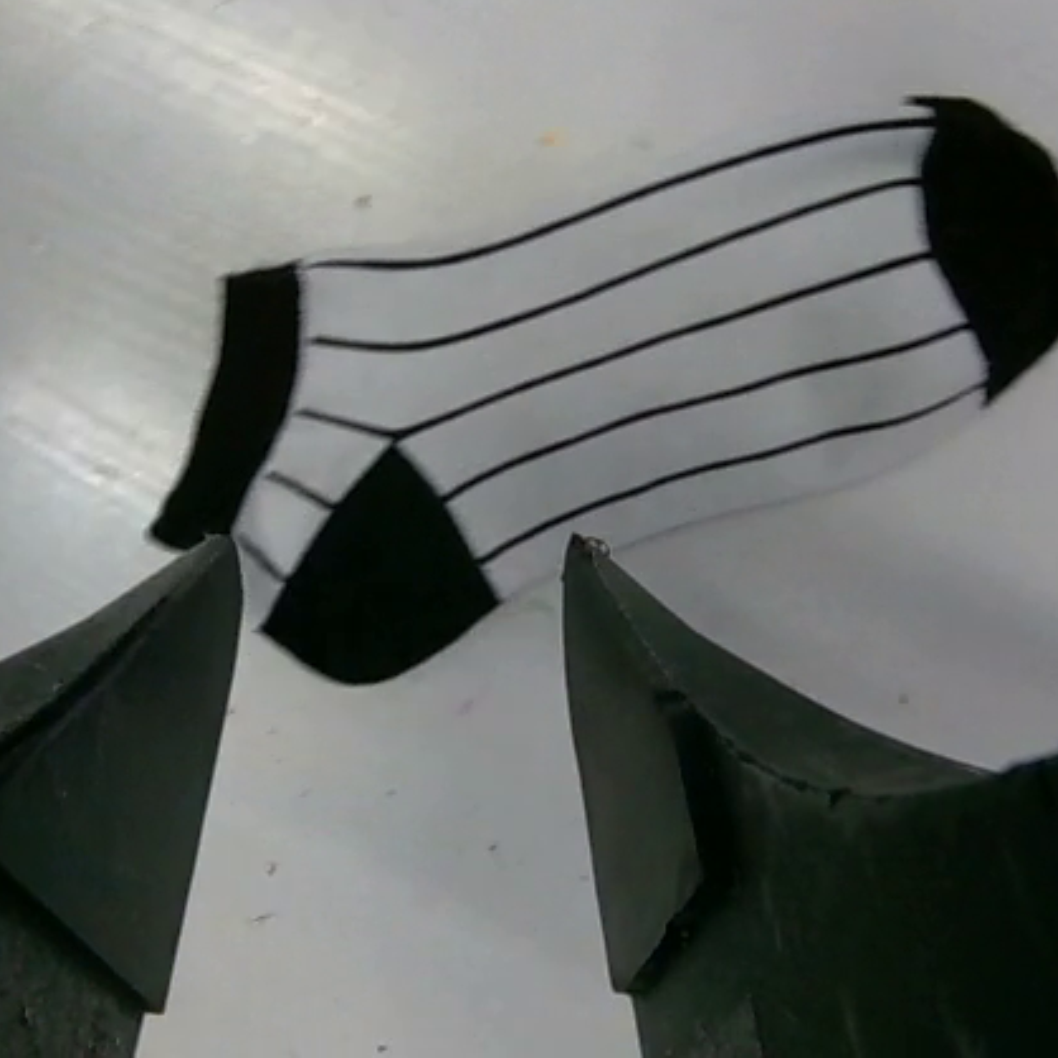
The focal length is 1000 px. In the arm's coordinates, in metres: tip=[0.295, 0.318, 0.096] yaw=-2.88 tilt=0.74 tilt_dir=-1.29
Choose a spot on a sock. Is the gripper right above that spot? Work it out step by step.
Sock: pixel (775, 322)
Spot straight below the gripper: (423, 474)
Gap right in the image ≈ 0.082 m
Gap up in the image ≈ 0.035 m
Image right, in the arm's axes = (cos(yaw), sin(yaw)) = (cos(-2.88), sin(-2.88)) = (-0.966, -0.259)
Image up, in the arm's axes = (-sin(yaw), cos(yaw)) = (0.259, -0.966)
Move = gap right · image right + gap up · image up = 0.082 · (-0.966, -0.259) + 0.035 · (0.259, -0.966) = (-0.070, -0.055) m
Target = tip + move = (0.295, 0.318) + (-0.070, -0.055) = (0.225, 0.263) m
Length of the move = √((-0.070)² + (-0.055)²) = 0.089 m
Lined up (within 0.02 m)? 0.089 ≥ 0.02, so no
